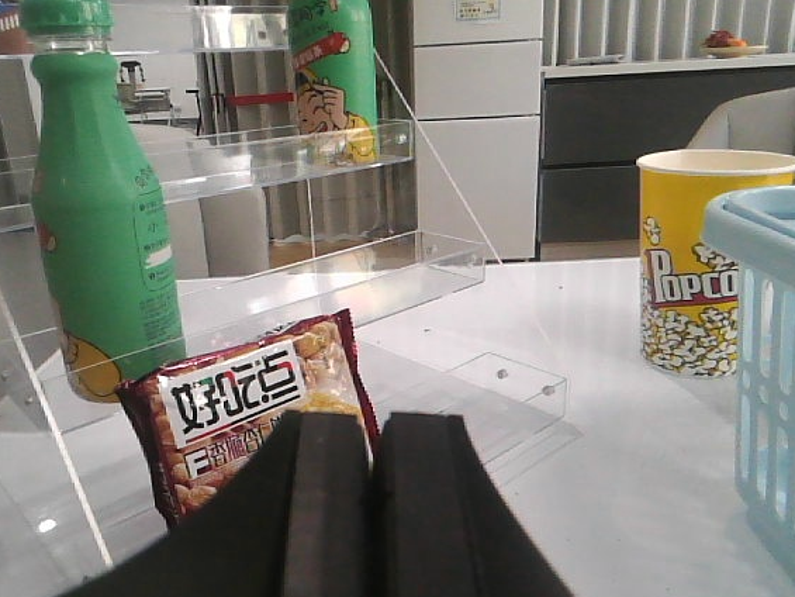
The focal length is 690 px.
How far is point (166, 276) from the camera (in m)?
0.381
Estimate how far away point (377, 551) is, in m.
0.082
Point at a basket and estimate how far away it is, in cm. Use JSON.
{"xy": [768, 227], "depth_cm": 32.4}
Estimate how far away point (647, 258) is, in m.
0.589
